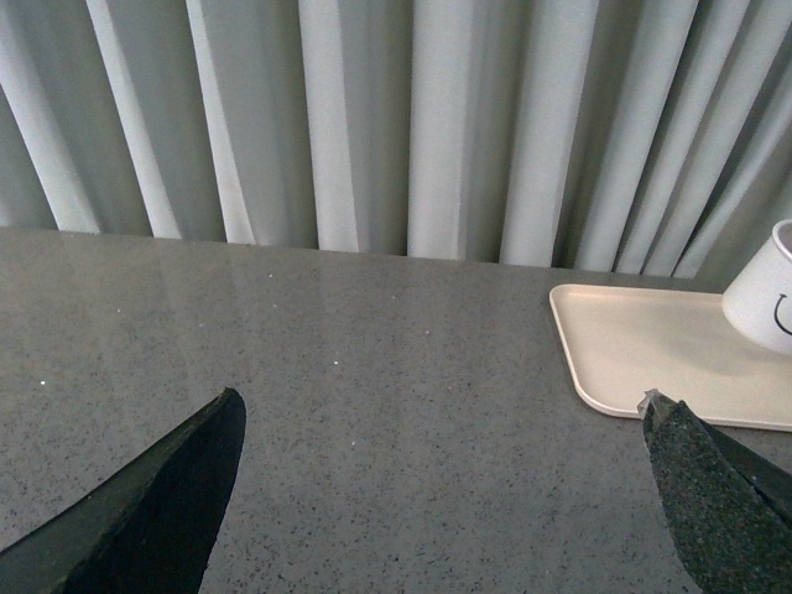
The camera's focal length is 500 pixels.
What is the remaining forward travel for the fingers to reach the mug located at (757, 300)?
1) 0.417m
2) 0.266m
2) 0.266m
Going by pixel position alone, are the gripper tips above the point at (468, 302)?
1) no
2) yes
1) no
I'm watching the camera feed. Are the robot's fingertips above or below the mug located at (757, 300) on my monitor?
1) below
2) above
1) below
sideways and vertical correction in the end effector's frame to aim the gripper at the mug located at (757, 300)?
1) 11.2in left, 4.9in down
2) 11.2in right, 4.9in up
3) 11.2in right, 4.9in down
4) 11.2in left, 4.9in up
3) 11.2in right, 4.9in down
